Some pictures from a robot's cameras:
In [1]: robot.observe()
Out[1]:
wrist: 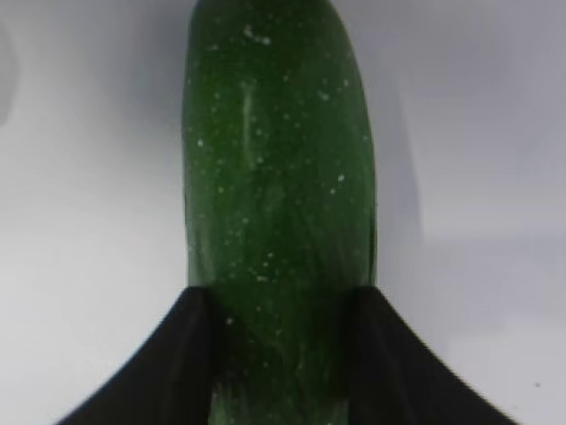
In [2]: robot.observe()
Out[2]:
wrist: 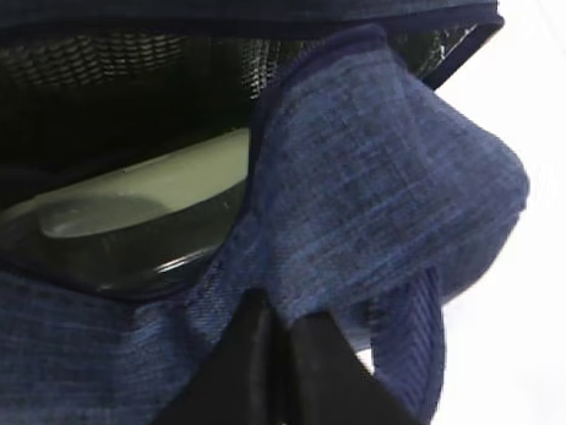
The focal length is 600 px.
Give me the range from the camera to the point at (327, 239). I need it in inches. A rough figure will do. 4 inches
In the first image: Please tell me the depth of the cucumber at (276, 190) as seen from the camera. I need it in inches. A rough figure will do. 4 inches
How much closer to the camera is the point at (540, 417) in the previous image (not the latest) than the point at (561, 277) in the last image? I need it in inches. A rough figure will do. 9 inches
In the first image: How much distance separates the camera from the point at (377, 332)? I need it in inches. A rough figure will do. 4 inches
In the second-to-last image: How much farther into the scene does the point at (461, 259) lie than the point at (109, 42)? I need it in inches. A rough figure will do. 1 inch
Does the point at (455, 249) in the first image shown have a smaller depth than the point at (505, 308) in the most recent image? yes
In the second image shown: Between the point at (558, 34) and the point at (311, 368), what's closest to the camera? the point at (311, 368)
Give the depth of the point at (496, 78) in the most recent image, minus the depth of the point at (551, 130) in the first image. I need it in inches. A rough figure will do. 11 inches
